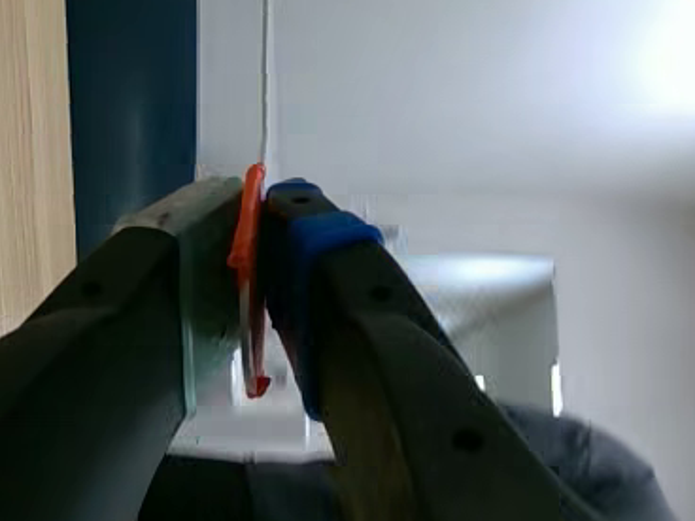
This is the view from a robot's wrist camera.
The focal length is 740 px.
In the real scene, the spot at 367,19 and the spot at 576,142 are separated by 100cm, point to point.
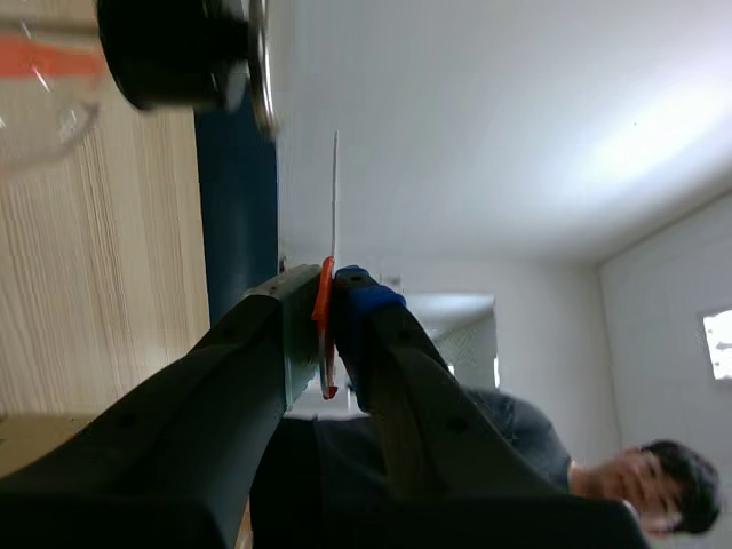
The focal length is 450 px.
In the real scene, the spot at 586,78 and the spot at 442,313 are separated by 202cm, point to point.
